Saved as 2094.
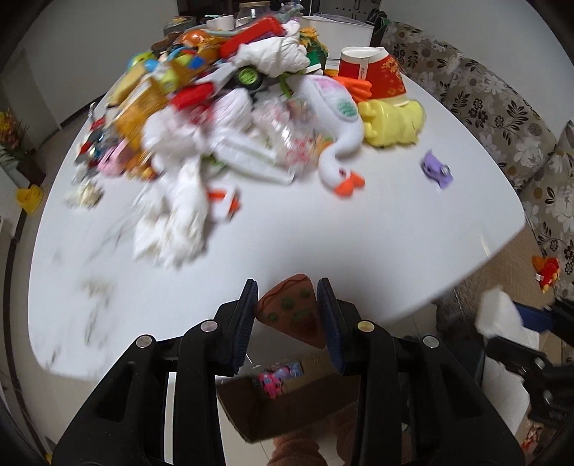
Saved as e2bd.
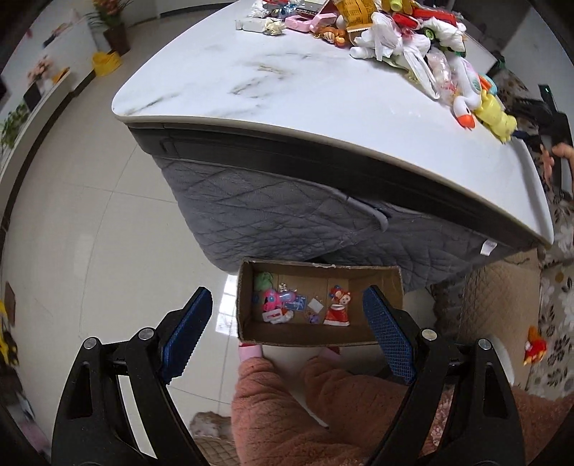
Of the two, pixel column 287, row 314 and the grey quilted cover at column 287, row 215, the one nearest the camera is the grey quilted cover at column 287, row 215.
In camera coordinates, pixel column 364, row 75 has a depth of 8.0 in.
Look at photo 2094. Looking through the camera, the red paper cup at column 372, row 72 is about 6.9 in away.
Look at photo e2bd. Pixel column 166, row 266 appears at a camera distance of 31.7 in.
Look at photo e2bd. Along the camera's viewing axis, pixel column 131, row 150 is 37.4 in out.
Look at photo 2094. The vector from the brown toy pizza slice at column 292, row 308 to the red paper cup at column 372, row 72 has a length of 9.2 in.
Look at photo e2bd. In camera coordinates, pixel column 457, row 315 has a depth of 26.7 in.
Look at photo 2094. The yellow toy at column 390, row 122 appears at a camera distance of 7.8 in.
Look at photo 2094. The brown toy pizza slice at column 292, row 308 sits 4.1 in from the camera.
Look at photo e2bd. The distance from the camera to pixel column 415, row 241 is 13.9 in.
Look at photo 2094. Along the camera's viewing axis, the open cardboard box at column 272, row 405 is 22.8 in out.
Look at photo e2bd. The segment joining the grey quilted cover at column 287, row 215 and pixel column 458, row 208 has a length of 9.9 in.
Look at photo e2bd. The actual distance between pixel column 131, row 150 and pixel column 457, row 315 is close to 71.4 in.
